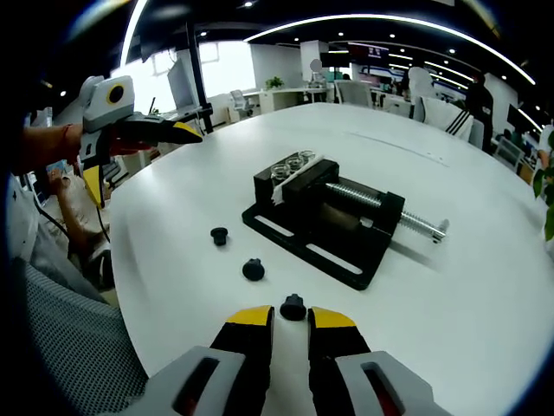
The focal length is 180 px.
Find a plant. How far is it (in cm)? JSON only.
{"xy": [273, 82], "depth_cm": 313.2}
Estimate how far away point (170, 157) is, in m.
0.461
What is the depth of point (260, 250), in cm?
17.3
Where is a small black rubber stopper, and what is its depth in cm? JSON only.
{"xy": [293, 309], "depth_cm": 11.7}
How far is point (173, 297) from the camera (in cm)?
13.7
